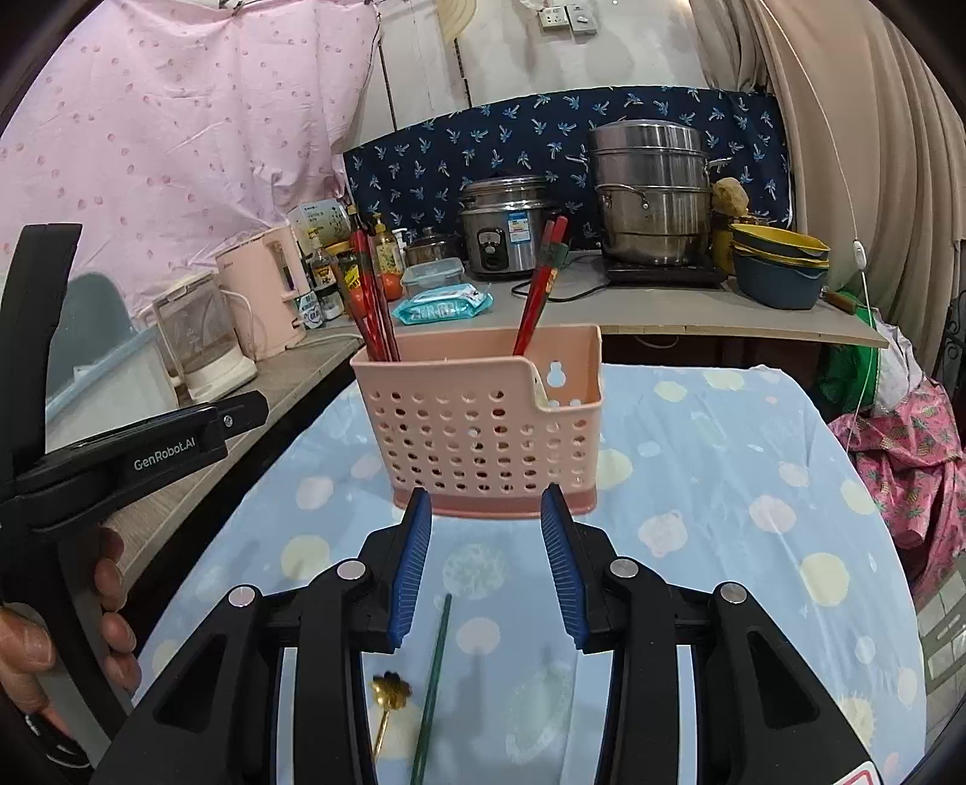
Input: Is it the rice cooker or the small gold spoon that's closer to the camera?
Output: The small gold spoon
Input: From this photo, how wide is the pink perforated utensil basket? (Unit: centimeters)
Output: 17.9 centimeters
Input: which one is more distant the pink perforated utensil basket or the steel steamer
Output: The steel steamer
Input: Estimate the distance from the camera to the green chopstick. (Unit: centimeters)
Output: 19.2 centimeters
